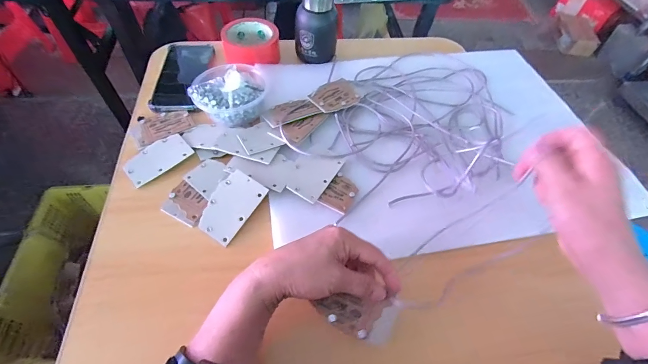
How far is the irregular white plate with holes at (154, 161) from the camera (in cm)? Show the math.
Edges: (127, 177), (185, 141)
Actual span ~ 9.1 cm
Span in pixels = sqrt((185 - 127)**2 + (177 - 141)**2) = 68 px
Focal length ~ 320 px
Distance = focal length * actual span / span in pixels = 320 * 9.1 / 68 = 42.8 cm
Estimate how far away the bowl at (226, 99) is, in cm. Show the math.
Edges: (187, 93), (265, 93)
Actual span ~ 11.5 cm
Span in pixels = 265 - 187 = 78 px
Distance = focal length * actual span / span in pixels = 320 * 11.5 / 78 = 47.2 cm
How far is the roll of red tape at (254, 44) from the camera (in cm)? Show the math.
Edges: (221, 41), (279, 41)
Actual span ~ 10.2 cm
Span in pixels = 279 - 221 = 58 px
Distance = focal length * actual span / span in pixels = 320 * 10.2 / 58 = 56.3 cm
